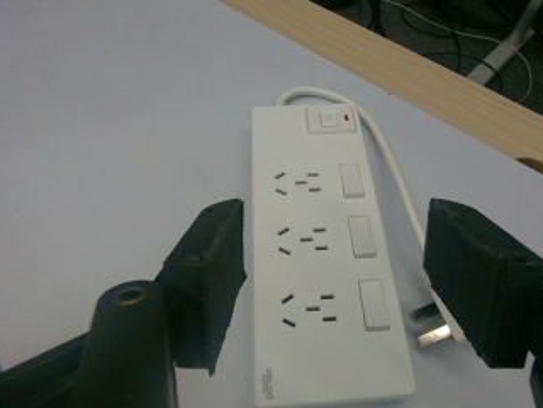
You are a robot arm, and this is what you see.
**From this vantage point, how far off is pixel 391,87?
A) 24 inches
B) 14 inches**
B)

**From this vantage point, how far off is pixel 226,102?
A) 7 inches
B) 13 inches**
B)

**From this vantage point, how far off is pixel 229,99?
A) 29 inches
B) 13 inches**
B)

**From this vantage point, how far off is pixel 394,77?
A) 14 inches
B) 28 inches**
A)

**From this vantage point, how far off is pixel 197,26?
A) 155 inches
B) 16 inches
C) 72 inches
D) 34 inches**
B)

**From this vantage point, how far off is pixel 165,145?
A) 12 inches
B) 8 inches**
A)

**What is the distance between the camera and pixel 133,46?
A) 15 inches
B) 29 inches
C) 8 inches
D) 56 inches**
A)

